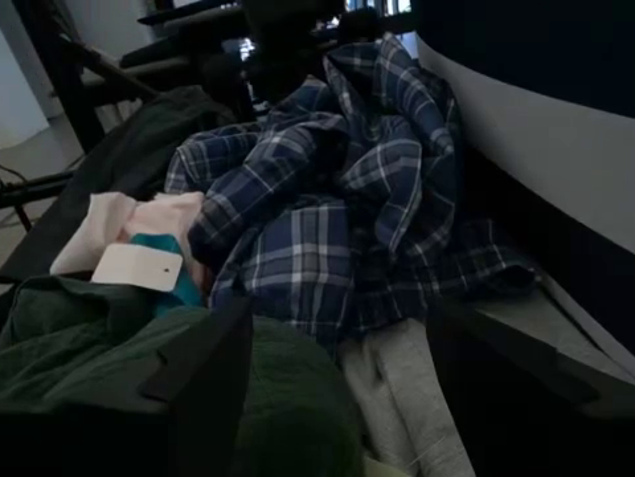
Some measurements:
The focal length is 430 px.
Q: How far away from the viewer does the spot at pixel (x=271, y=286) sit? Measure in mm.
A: 254 mm
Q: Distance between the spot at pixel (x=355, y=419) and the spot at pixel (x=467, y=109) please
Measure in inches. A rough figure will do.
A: 9 in
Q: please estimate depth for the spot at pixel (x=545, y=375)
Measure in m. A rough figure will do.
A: 0.07 m
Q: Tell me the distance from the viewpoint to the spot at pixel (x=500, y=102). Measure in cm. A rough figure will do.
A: 26 cm
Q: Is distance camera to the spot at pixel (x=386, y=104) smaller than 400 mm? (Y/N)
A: Y
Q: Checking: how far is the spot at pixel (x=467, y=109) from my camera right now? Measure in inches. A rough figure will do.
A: 12 in
